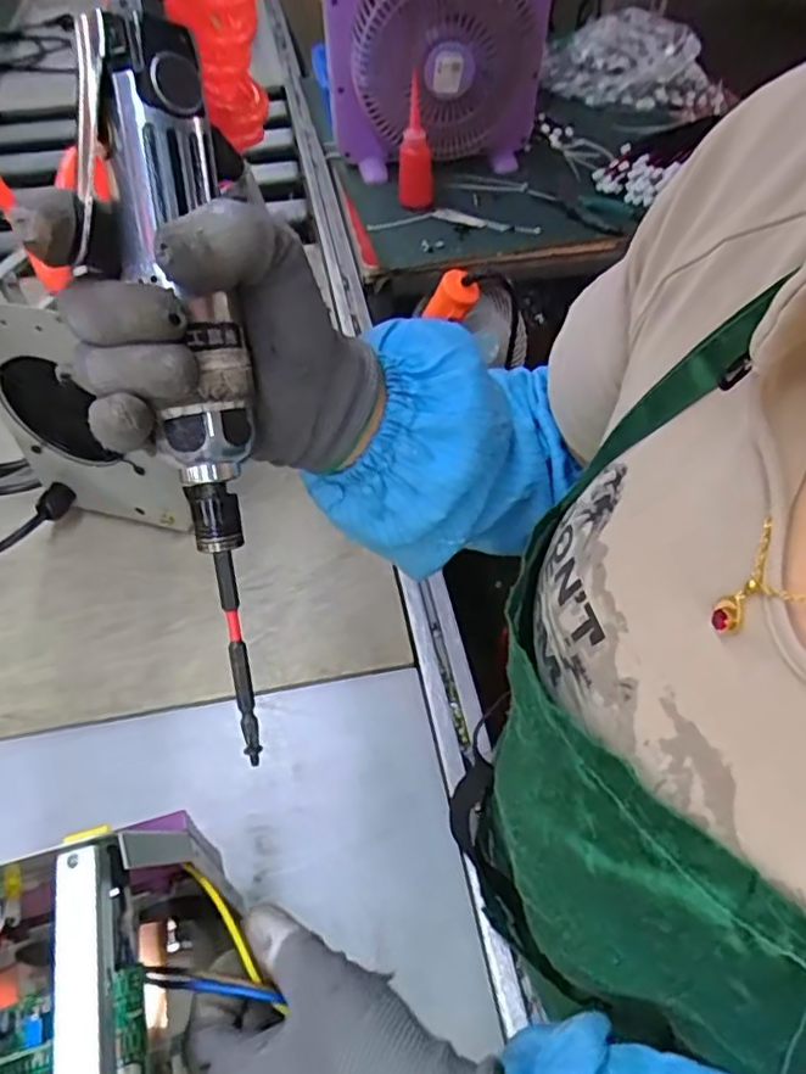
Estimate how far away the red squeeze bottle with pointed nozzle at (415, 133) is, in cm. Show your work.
Opposite edges: (416, 72), (415, 210)
Actual span ≈ 19.7 cm
Apparent span = √((416 - 415)² + (210 - 72)²) = 138 px
Focal length ≈ 690 px
Depth = focal length · actual span / apparent span = 690 · 19.7 / 138 = 98.5 cm
